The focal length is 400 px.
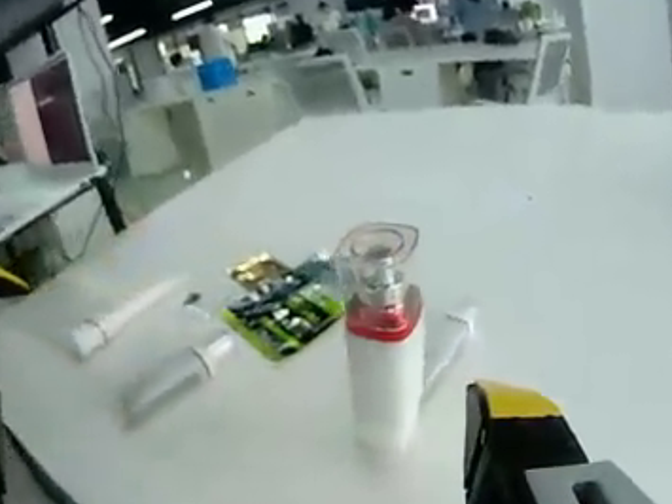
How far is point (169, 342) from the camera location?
403 millimetres

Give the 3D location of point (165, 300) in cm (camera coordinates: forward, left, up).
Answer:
(47.9, 21.5, -6.5)

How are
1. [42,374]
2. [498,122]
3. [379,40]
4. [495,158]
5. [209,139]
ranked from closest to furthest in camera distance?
[42,374]
[495,158]
[498,122]
[209,139]
[379,40]

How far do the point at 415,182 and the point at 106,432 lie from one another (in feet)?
1.87

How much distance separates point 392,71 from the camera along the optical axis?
2274mm

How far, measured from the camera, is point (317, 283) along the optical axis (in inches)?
18.05

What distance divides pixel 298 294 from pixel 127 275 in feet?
0.95

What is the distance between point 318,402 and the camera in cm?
31.5

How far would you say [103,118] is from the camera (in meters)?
3.66

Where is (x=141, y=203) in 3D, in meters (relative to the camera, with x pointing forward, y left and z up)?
(3.065, 1.623, 0.398)

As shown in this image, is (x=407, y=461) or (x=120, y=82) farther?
(x=120, y=82)

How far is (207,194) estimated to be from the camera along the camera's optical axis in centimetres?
80.9

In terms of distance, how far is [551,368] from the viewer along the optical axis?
0.30m

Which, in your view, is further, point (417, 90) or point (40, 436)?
point (417, 90)

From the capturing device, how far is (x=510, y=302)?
37.7cm

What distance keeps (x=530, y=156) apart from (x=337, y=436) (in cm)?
61.9

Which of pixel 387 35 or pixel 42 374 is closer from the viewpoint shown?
pixel 42 374

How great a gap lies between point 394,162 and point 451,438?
23.24 inches

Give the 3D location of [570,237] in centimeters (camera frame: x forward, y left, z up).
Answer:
(44.3, -29.9, 1.0)

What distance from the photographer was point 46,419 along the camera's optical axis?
30.3cm

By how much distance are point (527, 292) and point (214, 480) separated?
33.2 cm

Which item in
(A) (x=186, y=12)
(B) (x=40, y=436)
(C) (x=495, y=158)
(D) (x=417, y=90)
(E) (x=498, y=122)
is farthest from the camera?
(A) (x=186, y=12)

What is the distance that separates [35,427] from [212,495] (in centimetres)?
21.6
